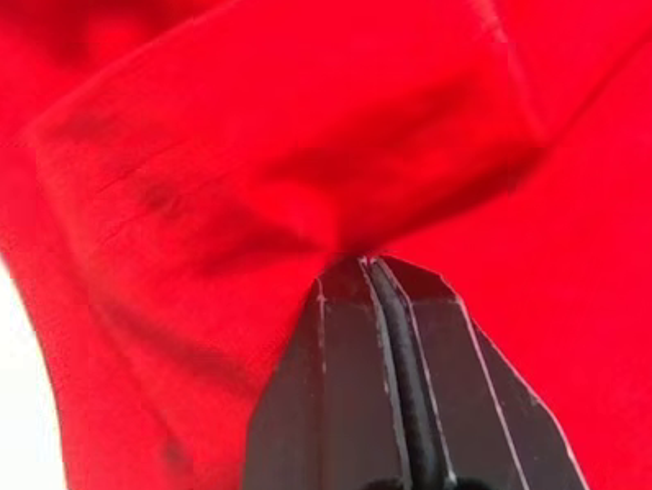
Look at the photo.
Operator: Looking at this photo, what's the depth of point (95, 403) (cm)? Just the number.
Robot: 9
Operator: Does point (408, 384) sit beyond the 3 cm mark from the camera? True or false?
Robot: true
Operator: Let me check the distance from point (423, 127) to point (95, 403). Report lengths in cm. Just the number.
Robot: 6
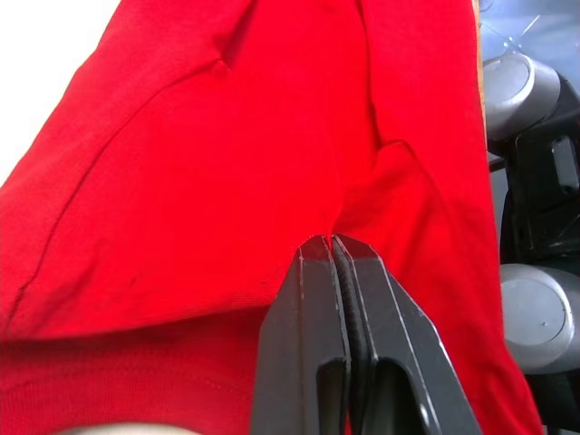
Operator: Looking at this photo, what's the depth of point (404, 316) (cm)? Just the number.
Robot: 6
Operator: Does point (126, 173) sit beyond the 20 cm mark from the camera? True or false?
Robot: false
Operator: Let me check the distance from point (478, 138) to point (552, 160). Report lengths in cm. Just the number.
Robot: 29
